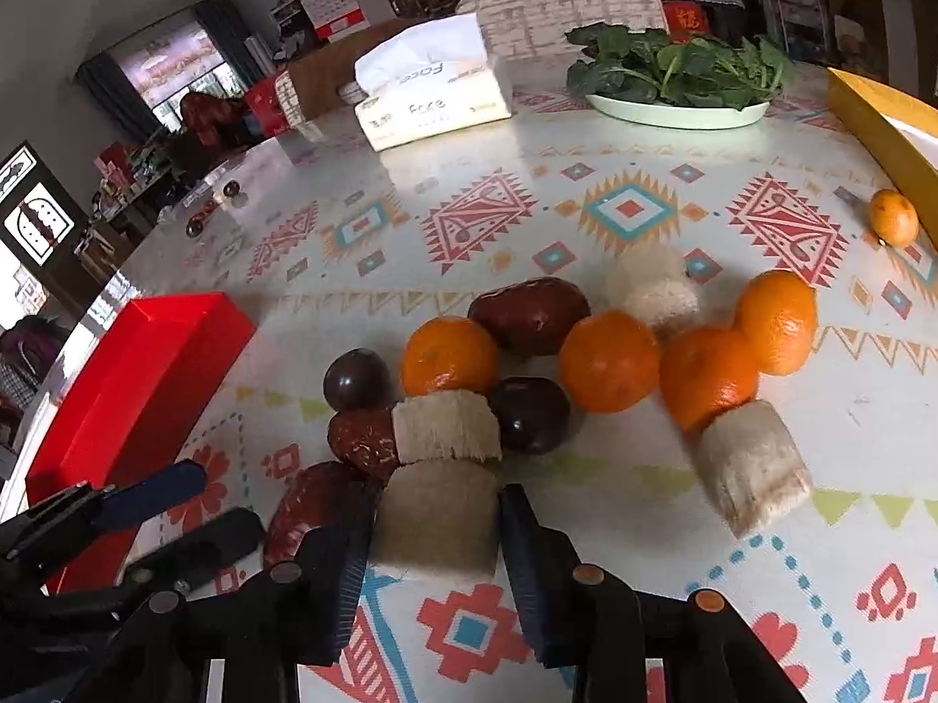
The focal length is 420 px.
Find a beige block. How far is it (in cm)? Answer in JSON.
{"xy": [436, 528], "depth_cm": 10.1}
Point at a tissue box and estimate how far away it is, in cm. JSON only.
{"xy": [443, 97], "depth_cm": 30.2}
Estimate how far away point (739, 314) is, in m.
0.107
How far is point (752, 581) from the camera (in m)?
0.084
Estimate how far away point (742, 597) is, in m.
0.083
